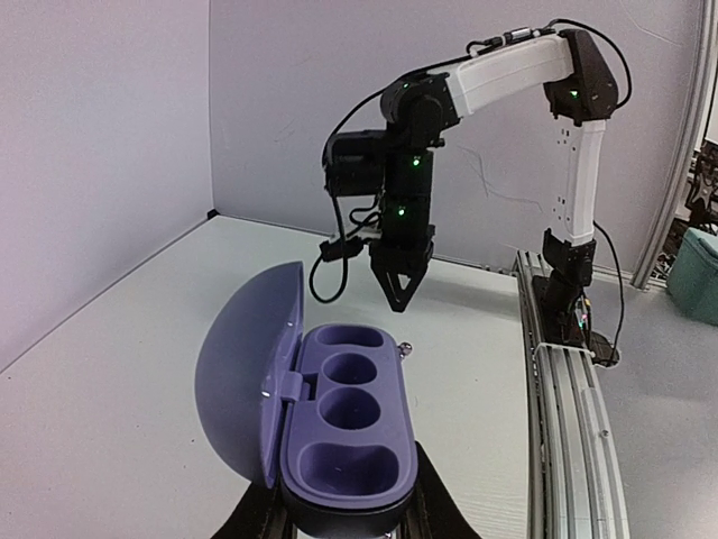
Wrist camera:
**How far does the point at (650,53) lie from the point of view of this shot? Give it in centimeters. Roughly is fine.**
50 cm.

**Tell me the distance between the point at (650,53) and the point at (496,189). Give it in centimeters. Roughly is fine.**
45 cm.

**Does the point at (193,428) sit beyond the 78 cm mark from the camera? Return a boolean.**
False

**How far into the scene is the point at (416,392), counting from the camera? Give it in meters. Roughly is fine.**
0.46 m.

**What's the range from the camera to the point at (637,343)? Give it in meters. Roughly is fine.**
0.54 m.

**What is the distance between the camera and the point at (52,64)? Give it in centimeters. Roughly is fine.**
40 cm.

